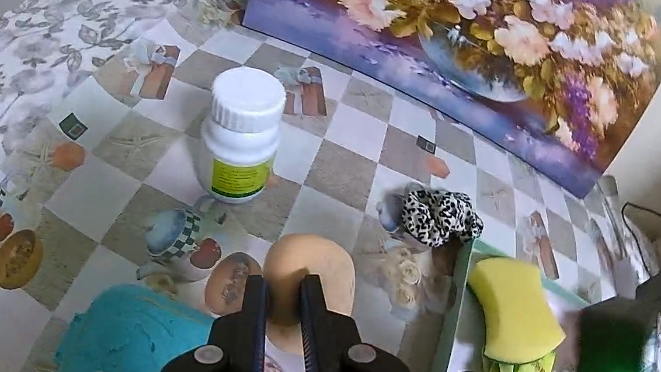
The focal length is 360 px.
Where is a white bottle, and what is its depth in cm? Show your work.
Location: (243, 138)
Edges: (200, 125), (278, 145)
Size in the image = √((278 - 200)² + (145 - 125)²) = 81 px
Physical size ≈ 5.7 cm
Distance from the camera = focal length × physical size / size in the image = 360 × 5.7 / 81 = 25.3 cm
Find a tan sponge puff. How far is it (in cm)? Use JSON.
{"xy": [332, 268], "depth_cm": 13.1}
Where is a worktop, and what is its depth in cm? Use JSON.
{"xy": [338, 167], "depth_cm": 34.4}
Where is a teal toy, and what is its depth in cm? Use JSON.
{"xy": [128, 336], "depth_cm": 14.0}
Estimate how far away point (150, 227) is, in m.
0.269
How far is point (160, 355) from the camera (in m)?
0.139
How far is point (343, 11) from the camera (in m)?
0.408
